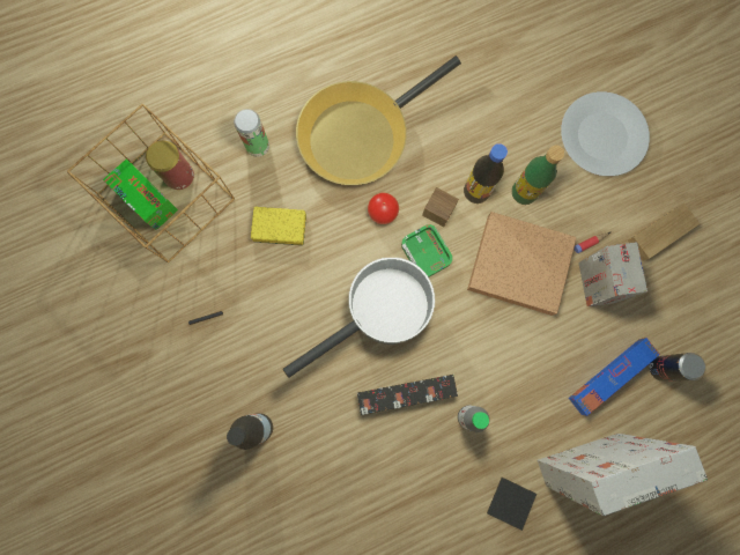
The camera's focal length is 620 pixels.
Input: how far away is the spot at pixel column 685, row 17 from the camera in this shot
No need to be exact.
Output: 1.4 meters
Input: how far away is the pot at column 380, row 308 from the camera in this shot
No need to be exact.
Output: 1.3 meters
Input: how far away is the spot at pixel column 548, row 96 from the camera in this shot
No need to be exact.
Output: 1.4 meters
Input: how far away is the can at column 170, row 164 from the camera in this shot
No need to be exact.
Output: 1.2 meters
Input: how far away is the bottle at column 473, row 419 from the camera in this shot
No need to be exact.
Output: 1.1 meters
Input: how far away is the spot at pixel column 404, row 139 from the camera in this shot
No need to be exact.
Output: 1.3 meters
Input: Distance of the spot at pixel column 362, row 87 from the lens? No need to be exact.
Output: 1.4 meters
